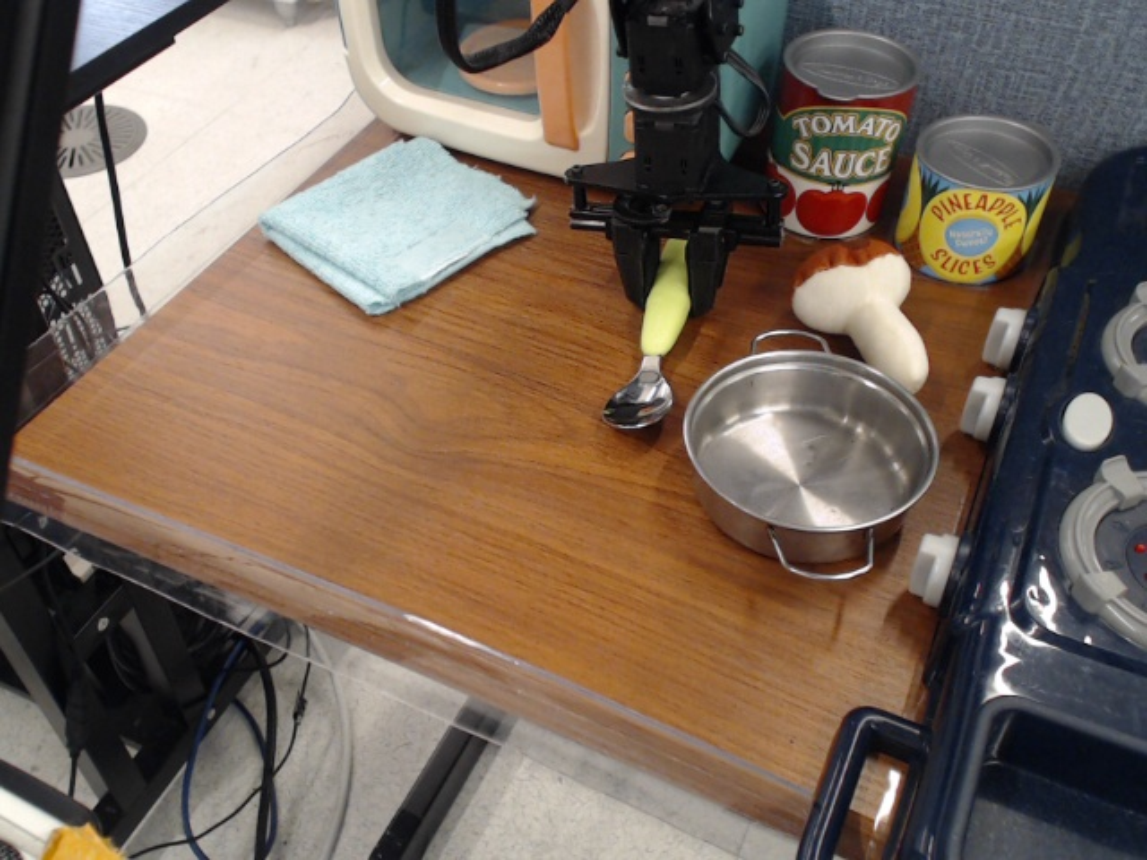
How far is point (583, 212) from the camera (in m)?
0.513
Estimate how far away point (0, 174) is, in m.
0.158
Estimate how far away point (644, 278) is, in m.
0.520
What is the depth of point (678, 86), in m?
0.446
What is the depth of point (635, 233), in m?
0.501
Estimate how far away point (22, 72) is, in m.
0.156
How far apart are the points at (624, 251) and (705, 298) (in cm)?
4.4
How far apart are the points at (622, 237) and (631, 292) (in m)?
0.033
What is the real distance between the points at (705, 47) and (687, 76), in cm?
1.4
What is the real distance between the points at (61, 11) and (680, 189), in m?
0.346
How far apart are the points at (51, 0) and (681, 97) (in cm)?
32.4
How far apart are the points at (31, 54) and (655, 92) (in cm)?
32.6
